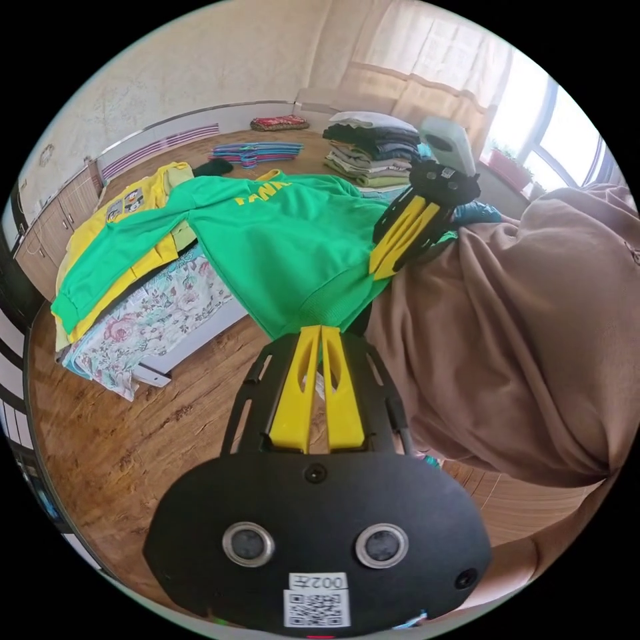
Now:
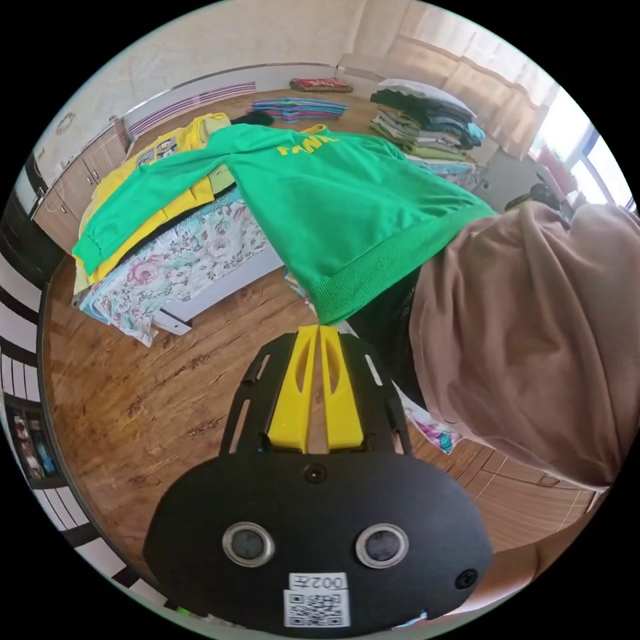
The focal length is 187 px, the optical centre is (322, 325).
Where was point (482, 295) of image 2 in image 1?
[429, 331]
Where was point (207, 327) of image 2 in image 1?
[186, 377]
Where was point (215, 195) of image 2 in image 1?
[179, 253]
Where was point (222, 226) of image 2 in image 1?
[189, 281]
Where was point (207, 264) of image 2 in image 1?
[178, 318]
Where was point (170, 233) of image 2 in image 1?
[140, 291]
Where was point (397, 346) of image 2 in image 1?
hidden
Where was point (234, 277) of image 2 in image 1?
[207, 327]
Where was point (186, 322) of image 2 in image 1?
[165, 374]
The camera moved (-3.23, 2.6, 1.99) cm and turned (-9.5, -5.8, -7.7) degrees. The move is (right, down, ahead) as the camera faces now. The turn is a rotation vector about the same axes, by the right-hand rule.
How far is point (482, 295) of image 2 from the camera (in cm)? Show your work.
In image 1: (429, 331)
Lens distortion: too large to triangulate
Depth by eye ≈ 15.3 cm
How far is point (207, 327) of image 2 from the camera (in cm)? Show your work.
In image 1: (186, 377)
Lens distortion: too large to triangulate
Depth by eye ≈ 82.0 cm
